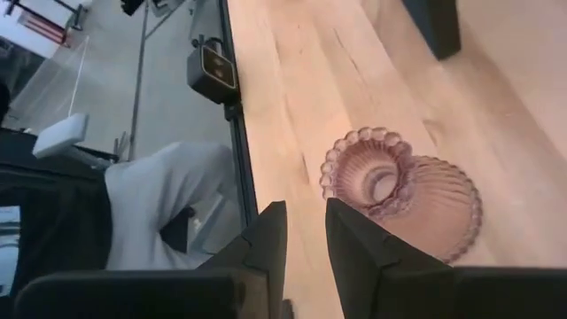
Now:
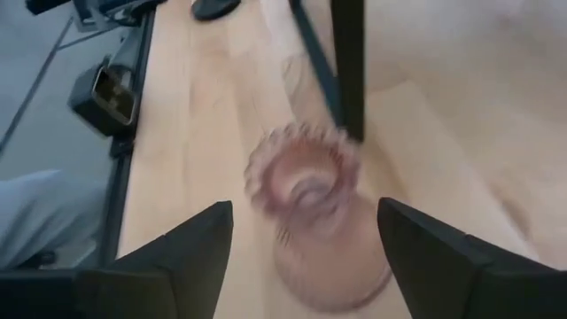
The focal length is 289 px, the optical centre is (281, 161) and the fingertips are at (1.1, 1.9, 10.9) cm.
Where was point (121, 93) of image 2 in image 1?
[222, 63]
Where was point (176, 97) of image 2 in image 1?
[265, 54]
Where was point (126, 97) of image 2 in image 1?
[226, 65]
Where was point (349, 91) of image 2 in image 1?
[438, 5]
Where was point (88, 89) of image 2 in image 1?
[199, 67]
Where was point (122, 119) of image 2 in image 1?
[228, 87]
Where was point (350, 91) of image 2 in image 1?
[439, 5]
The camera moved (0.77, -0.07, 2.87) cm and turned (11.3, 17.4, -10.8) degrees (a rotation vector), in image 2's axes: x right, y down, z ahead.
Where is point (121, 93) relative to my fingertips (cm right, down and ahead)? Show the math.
Same point in image 1: (222, 63)
Lens distortion: small
With the camera's turn undone = (222, 63) rotated by (-11.3, -17.4, 10.8) degrees = (144, 98)
Disparity in x = 144 - 121 = 23 px
Pixels from centre = 144 - 281 = -137 px
Depth = (focal length · move right - pixels from centre · move ahead) / disparity = (289 · 0.77 - (-137) · 2.87) / 23 = (222.53 - (-393.19)) / 23 = 615.72 / 23 = 26.8 cm
Right of the camera ≈ -15.0 cm
Down from the camera ≈ -6.4 cm
From the fingertips = (right, down, depth) - fingertips = (-15.0, -6.4, 26.8) - (1.1, 1.9, 10.9) = (-16.1, -8.3, 15.9) cm
Would the fingertips close on that exact spot? no
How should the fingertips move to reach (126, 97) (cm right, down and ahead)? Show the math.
Same point in image 1: (226, 65)
Lens distortion: small, but the point shifts too little to triangulate reliably
Depth ≈ 27.4 cm
Right of the camera ≈ -14.9 cm
Down from the camera ≈ -6.2 cm
From the fingertips = (right, down, depth) - fingertips = (-14.9, -6.2, 27.4) - (1.1, 1.9, 10.9) = (-16.0, -8.1, 16.5) cm
Would the fingertips close on that exact spot? no
